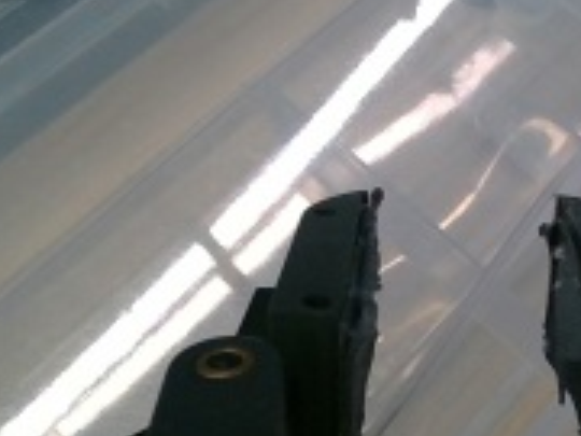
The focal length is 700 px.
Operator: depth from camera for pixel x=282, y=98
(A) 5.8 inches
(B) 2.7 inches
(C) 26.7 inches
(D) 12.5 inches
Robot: (D) 12.5 inches
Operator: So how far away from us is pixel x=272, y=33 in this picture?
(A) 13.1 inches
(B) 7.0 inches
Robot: (A) 13.1 inches
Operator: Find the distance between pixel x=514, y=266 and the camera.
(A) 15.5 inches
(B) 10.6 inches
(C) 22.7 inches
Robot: (B) 10.6 inches
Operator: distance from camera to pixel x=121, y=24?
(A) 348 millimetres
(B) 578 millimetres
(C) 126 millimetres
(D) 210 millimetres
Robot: (A) 348 millimetres
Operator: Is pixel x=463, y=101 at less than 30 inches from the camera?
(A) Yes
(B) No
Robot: (A) Yes
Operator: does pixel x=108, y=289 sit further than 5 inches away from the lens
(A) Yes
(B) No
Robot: (A) Yes
